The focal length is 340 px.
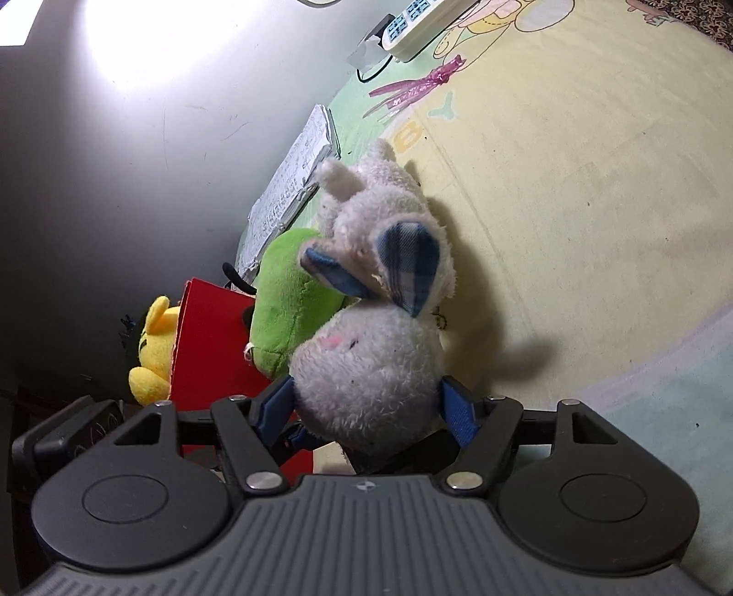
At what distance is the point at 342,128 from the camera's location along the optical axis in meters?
0.444

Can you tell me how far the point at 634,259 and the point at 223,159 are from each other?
0.693m

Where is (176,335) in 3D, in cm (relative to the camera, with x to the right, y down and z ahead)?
(-16.1, 3.2, 25.5)

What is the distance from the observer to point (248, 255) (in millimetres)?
550

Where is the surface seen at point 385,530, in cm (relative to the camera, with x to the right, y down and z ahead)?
(0.3, 3.7, 4.5)

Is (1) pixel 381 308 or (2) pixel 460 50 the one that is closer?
(1) pixel 381 308

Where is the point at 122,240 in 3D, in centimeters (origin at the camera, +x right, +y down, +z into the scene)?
(-65.1, -15.0, 72.6)

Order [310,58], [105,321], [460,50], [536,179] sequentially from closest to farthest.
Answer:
[536,179] → [460,50] → [310,58] → [105,321]

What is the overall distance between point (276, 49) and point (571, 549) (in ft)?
2.094

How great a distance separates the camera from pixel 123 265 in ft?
2.611

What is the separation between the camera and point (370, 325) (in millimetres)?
126

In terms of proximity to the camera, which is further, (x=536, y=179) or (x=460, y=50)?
(x=460, y=50)

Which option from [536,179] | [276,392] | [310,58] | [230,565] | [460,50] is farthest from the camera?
[310,58]

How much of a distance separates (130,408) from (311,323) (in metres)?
1.364

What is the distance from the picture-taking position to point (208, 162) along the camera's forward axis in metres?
0.608

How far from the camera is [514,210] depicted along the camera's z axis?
180 mm

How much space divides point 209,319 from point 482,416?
10.00 inches

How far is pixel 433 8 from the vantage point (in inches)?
11.09

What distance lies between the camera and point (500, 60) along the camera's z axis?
220mm

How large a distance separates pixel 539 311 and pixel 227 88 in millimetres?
606

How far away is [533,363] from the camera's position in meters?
0.147

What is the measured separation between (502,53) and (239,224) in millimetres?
679

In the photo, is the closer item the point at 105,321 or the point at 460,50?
the point at 460,50
